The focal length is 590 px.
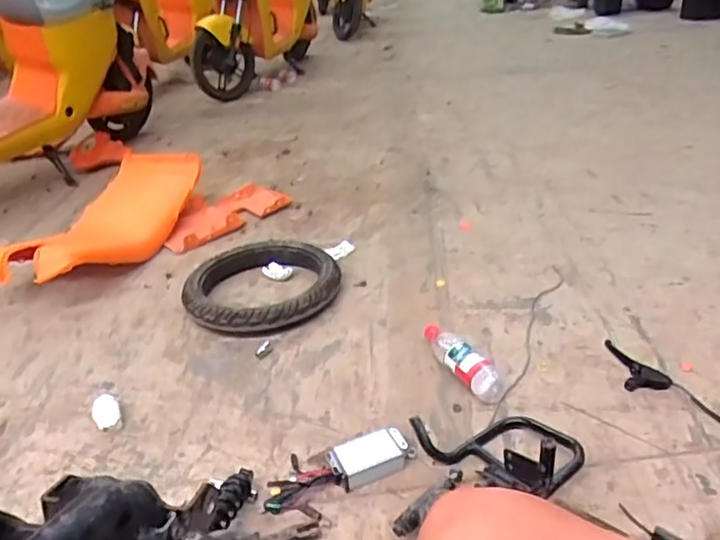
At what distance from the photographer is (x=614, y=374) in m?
1.102

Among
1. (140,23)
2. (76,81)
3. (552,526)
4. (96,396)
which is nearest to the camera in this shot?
(552,526)

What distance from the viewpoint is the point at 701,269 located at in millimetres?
1334

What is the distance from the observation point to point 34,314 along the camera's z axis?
141.7 cm

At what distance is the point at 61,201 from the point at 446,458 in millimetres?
1569

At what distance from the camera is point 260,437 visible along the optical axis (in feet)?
3.455

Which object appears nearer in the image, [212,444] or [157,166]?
[212,444]

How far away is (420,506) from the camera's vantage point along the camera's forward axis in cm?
86.8

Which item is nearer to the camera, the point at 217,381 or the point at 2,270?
the point at 217,381

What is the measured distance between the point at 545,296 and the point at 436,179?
0.606 meters

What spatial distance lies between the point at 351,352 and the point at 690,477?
0.646 m

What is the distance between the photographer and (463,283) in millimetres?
1384

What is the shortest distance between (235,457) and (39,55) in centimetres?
151.0

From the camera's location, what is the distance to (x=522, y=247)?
1.465m

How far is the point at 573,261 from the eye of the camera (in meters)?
1.412

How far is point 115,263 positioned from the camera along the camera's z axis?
156.4 centimetres

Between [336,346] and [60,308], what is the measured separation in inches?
26.94

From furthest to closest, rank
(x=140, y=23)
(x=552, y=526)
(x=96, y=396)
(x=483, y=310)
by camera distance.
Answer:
(x=140, y=23) → (x=483, y=310) → (x=96, y=396) → (x=552, y=526)

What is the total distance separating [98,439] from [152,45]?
6.900 ft

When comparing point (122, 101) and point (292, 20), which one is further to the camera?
point (292, 20)

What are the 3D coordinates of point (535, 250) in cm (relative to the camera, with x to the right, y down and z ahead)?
(43.9, -4.9, 145.7)

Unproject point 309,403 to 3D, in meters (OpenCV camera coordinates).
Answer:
(-0.093, 0.250, 1.115)

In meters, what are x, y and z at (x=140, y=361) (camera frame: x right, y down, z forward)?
(-0.453, 0.189, 1.251)
